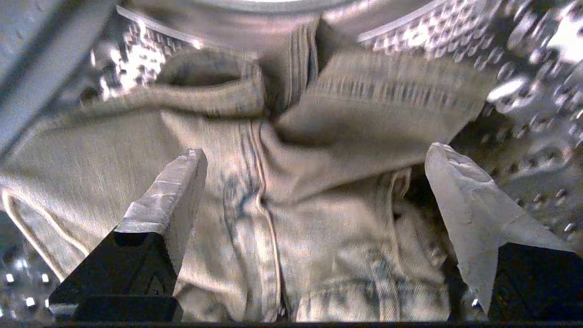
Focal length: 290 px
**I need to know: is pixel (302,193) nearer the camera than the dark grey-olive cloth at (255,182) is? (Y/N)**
Y.

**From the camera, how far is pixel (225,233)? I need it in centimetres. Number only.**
24.5

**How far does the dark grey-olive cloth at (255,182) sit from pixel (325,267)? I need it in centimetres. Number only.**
8.8

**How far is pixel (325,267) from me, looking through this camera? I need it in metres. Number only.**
0.218

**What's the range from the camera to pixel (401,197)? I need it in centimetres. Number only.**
20.4

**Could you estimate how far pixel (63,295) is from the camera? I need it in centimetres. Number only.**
6.0

